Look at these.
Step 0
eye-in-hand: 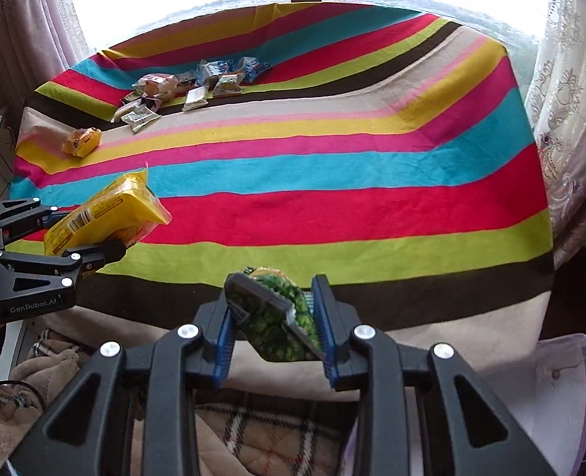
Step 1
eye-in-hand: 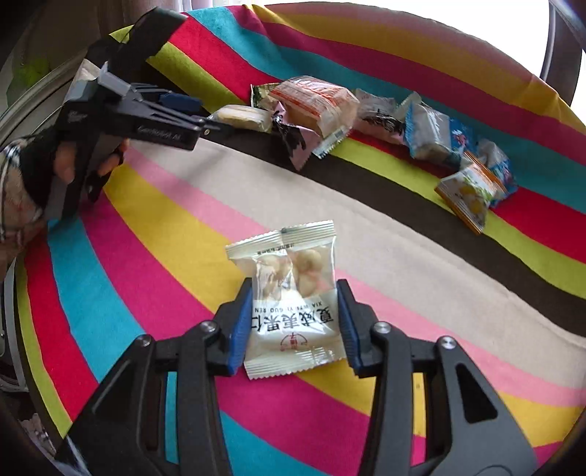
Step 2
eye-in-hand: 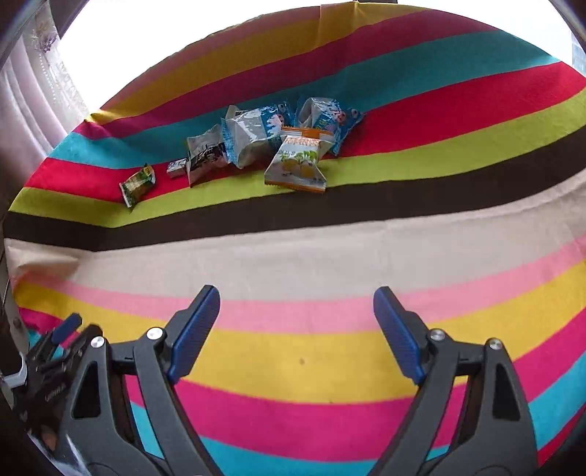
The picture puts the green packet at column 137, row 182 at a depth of 284 mm.
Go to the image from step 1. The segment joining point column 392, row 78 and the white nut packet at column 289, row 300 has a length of 313 mm.
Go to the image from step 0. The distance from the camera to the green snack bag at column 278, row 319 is 95 mm.
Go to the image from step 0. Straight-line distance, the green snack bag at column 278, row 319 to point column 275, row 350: 15 mm.
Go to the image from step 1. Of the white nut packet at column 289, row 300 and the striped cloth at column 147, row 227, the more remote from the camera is the striped cloth.
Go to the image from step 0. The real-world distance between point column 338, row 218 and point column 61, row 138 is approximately 601 mm.
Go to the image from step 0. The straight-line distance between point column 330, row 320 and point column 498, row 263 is 220 mm.
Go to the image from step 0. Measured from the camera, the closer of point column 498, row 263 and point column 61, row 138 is point column 498, row 263.
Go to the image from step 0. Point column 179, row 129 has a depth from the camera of 390 mm.
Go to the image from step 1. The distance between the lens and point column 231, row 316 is 82 mm.
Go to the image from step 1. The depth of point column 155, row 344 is 63 mm.
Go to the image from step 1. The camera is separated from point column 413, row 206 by 181 mm.
